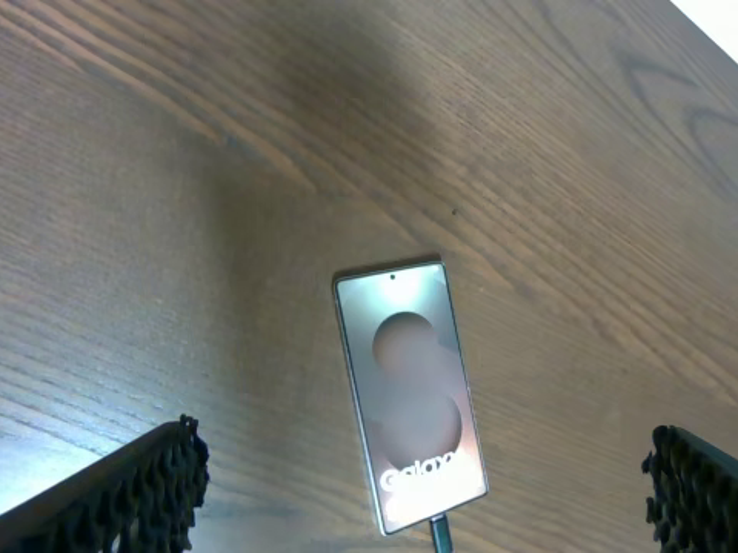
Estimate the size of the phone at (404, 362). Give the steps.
True span ≈ 16.2 cm
Edge pixels: (386, 270), (435, 514)
Span in pixels = √((435 - 386)² + (514 - 270)²) = 249 px
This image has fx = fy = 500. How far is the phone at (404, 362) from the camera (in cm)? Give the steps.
Distance from the camera = focal length · true span / span in pixels = 500 · 16.2 / 249 = 32.5 cm
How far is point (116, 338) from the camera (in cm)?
26.2
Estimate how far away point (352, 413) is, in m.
0.315
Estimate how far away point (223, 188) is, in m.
0.294
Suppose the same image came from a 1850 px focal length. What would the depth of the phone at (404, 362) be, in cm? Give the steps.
Distance from the camera = focal length · true span / span in pixels = 1850 · 16.2 / 249 = 120.4 cm
